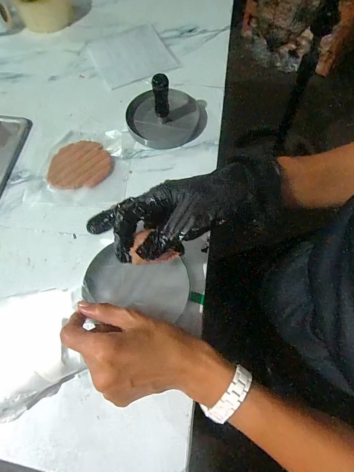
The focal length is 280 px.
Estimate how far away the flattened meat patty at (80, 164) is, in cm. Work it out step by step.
Edges: (48, 166), (114, 165)
Real size ≈ 9.3 cm
Size in pixels = √((114 − 48)² + (166 − 165)²) = 66 px
Depth = focal length × real size / size in pixels = 280 × 9.3 / 66 = 39.5 cm
